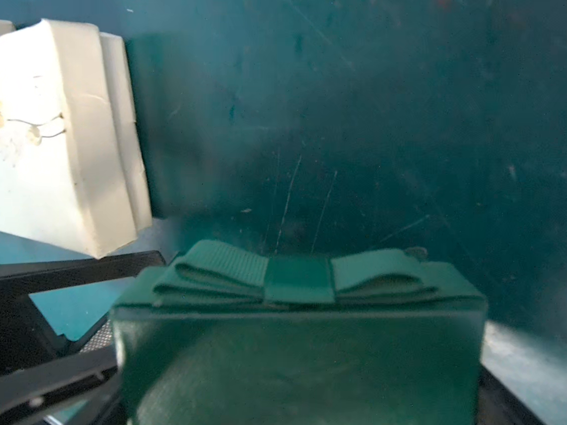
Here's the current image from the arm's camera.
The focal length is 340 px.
Straight-line distance, gripper fingertips to the box at (30, 86) (meters)? No need to be exact.
Answer: About 0.14 m.
